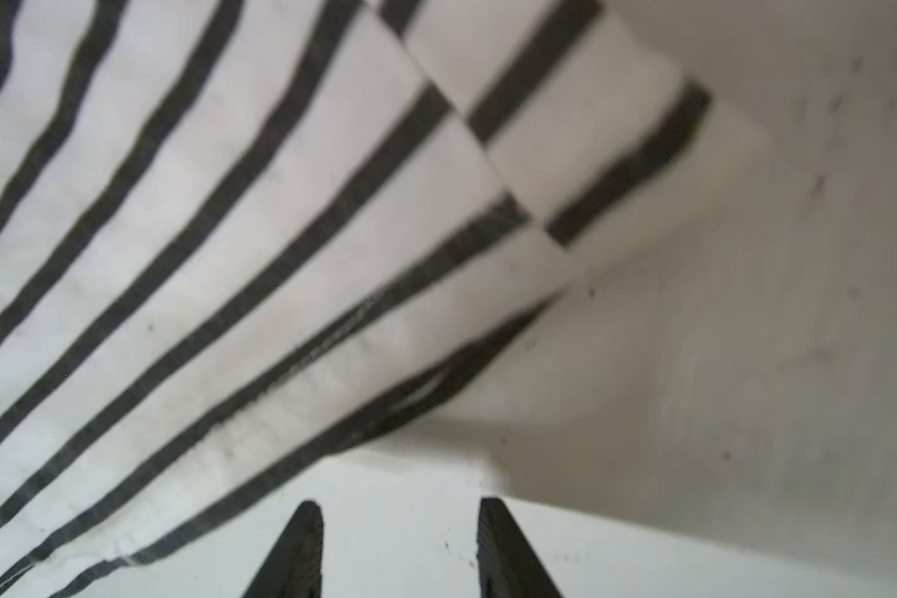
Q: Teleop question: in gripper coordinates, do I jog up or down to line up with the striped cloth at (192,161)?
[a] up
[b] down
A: [a]
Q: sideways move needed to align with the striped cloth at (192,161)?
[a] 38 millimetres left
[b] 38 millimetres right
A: [a]
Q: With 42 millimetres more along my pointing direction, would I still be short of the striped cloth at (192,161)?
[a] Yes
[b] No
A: [b]
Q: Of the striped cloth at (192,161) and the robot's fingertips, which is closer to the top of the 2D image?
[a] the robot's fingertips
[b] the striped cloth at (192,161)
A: [b]
